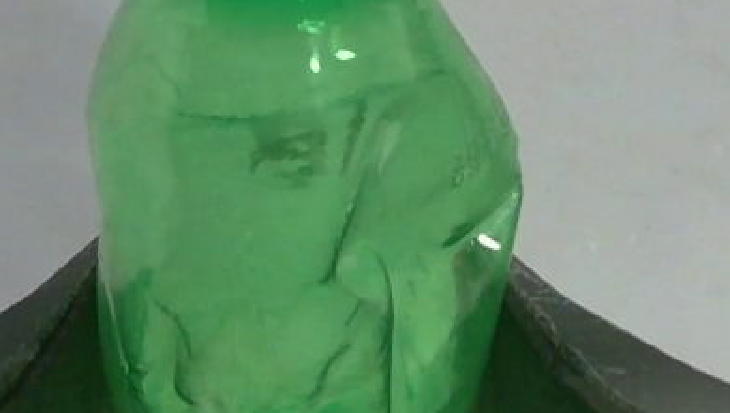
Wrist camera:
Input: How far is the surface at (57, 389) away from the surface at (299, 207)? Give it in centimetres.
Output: Approx. 3.6 cm.
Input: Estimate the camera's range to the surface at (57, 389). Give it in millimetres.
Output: Approx. 89 mm.
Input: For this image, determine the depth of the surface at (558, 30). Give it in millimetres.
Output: Approx. 299 mm.
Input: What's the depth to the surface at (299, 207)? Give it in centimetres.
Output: Approx. 7.9 cm.
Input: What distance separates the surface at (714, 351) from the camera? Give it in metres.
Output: Approx. 0.277 m.
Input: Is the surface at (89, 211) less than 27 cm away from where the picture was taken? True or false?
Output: False.
